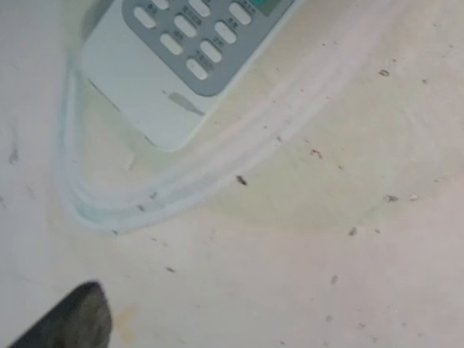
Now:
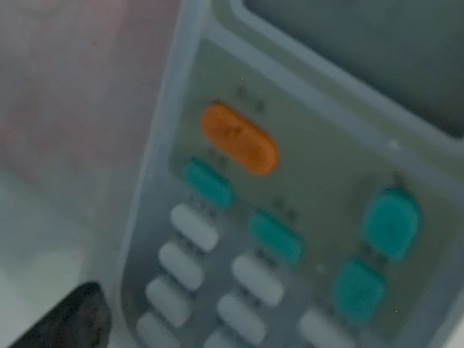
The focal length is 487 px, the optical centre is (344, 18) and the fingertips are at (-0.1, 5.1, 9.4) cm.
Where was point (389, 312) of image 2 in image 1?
[270, 1]
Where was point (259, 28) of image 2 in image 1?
out of view
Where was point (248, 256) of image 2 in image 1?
out of view
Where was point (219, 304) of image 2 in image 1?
out of view
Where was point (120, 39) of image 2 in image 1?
out of view
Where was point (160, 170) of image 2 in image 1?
out of view
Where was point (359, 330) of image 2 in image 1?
[255, 11]
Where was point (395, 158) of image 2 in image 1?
out of view
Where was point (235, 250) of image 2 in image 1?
out of view
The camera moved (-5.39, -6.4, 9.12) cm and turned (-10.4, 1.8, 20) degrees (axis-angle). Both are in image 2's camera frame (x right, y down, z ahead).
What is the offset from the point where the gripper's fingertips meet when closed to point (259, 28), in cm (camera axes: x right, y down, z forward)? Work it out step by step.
In image 1: out of view, so can't triangulate
Depth ≈ 7.5 cm
Right of the camera = (x - centre x) · depth / focal length = (259 - 344) · 7.5 / 487 = -1.3 cm
Down from the camera = (y - centre y) · depth / focal length = (28 - 18) · 7.5 / 487 = 0.2 cm
From the fingertips = (right, down, depth) - fingertips = (-1.3, 0.2, 7.5) - (-0.1, 5.1, 9.4) = (-1.2, -4.9, -1.9) cm
If I closed now, would that point be between the fingertips? no
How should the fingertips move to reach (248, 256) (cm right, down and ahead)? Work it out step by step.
In image 1: out of view, so can't triangulate
Depth ≈ 8.8 cm
Right of the camera ≈ -1.7 cm
Down from the camera ≈ 4.0 cm
From the fingertips = (right, down, depth) - fingertips = (-1.7, 4.0, 8.8) - (-0.1, 5.1, 9.4) = (-1.6, -1.1, -0.6) cm
If I closed now, would that point be between the fingertips? maybe
